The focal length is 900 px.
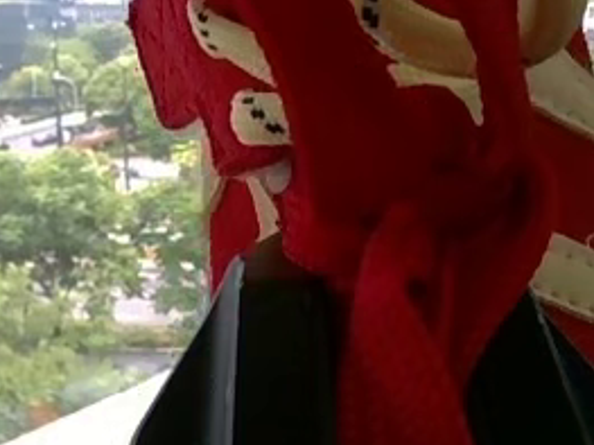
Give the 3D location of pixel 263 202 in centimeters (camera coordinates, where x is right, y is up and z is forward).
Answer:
(-0.4, 0.2, 9.7)

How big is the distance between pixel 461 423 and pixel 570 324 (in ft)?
0.108

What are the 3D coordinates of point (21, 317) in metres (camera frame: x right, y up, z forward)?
(-0.263, -0.091, 0.847)

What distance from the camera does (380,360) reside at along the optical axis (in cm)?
6.3

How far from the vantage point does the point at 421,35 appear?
0.077 m

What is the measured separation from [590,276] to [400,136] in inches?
1.26

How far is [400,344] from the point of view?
63 mm

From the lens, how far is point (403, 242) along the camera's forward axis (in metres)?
0.068

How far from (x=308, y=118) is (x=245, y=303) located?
0.016m

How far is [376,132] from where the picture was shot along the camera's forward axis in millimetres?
70

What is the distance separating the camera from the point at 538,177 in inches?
2.77

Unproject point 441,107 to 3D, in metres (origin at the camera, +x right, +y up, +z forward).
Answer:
(0.012, 0.009, 0.072)

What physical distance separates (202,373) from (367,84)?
0.084ft

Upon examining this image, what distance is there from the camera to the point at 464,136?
0.235ft

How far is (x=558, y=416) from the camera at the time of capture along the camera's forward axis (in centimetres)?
6.3

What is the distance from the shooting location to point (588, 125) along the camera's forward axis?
3.80 inches

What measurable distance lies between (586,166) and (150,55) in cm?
6.2
